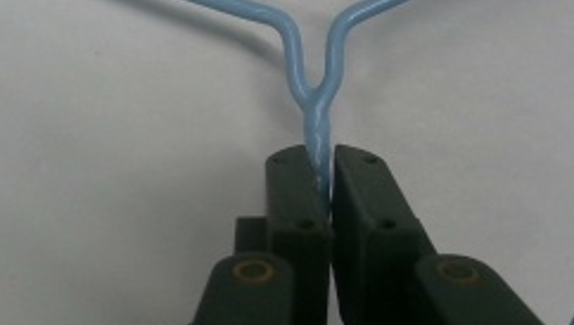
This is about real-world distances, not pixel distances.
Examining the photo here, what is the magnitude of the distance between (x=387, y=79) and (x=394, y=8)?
1.8 centimetres

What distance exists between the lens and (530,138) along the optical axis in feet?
0.427

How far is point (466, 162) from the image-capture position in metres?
0.131

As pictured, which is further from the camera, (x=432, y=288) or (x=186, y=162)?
(x=186, y=162)

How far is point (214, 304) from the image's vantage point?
0.061 meters

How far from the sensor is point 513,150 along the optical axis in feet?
0.428

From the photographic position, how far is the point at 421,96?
0.131 metres

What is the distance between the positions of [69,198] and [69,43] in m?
0.040

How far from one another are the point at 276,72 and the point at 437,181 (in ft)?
0.161

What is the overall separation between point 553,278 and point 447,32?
0.220 feet

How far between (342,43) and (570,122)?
0.060m

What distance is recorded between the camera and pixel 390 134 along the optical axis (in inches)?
5.17

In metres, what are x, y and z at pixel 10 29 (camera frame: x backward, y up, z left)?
(-0.134, 0.035, 0.073)

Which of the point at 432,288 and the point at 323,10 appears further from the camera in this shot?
the point at 323,10

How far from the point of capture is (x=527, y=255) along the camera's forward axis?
5.11 inches

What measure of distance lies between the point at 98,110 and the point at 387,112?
75 mm

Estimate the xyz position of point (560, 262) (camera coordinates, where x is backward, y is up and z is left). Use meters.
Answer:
(-0.130, -0.025, -0.068)

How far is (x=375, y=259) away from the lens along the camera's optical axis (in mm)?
73

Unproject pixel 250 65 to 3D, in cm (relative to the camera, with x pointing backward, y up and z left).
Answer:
(-13.2, 2.5, 0.9)

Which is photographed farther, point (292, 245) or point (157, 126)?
point (157, 126)

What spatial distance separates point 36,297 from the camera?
0.133m
